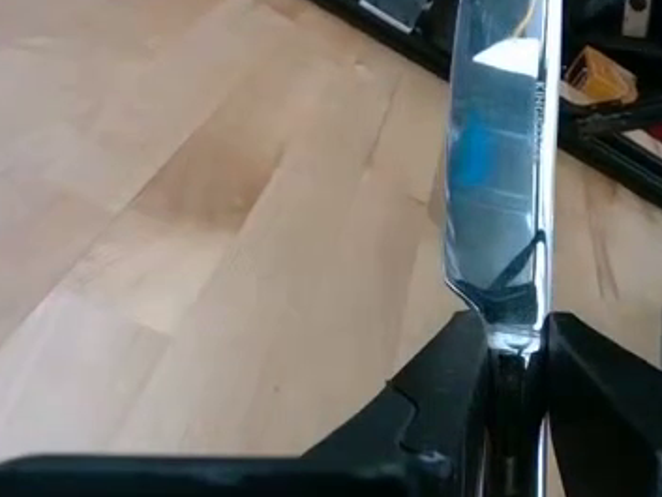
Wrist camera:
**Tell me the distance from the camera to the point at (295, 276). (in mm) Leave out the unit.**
305

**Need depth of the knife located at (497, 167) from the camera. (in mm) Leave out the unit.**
105

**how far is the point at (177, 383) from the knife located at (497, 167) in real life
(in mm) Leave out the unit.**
176

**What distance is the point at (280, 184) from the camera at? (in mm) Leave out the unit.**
345

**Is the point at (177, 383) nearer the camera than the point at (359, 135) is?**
yes

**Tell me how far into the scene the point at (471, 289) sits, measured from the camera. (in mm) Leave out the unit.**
103

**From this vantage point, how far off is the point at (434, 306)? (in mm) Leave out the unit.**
329

